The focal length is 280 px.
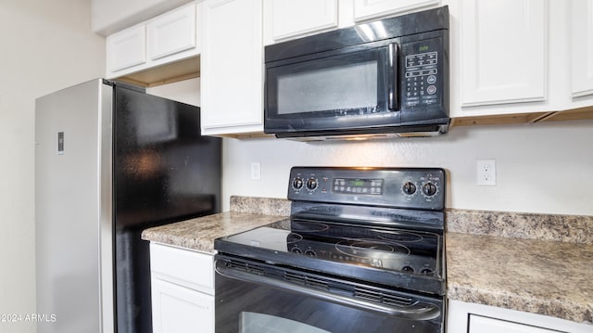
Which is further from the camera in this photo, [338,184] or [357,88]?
[338,184]

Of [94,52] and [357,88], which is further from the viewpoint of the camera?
[94,52]

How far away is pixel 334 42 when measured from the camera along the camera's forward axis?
3.76 ft

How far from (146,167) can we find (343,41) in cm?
112

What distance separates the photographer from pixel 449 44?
1.01 m

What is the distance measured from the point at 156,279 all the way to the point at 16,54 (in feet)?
5.18

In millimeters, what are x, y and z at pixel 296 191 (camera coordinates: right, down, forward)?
(-3, 139, 1544)

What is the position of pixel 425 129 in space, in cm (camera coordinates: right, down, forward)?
(49, -14, 106)

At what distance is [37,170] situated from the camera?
62.6 inches

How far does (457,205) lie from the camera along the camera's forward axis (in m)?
1.28

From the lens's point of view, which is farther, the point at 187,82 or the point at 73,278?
the point at 187,82

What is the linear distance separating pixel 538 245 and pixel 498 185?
0.27 metres

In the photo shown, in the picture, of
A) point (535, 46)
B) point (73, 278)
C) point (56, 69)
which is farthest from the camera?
point (56, 69)

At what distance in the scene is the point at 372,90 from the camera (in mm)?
1083

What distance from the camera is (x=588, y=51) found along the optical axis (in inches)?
31.8

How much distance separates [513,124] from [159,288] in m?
1.72

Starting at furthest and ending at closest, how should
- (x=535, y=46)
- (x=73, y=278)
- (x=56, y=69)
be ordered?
(x=56, y=69) → (x=73, y=278) → (x=535, y=46)

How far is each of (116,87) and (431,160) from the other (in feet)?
5.00

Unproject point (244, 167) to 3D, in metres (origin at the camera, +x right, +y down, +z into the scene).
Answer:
(-0.35, 0.01, 1.84)

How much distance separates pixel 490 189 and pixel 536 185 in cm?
16

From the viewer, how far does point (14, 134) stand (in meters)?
1.65

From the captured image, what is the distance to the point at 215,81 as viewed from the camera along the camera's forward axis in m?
1.46

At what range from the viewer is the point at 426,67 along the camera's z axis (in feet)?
3.26
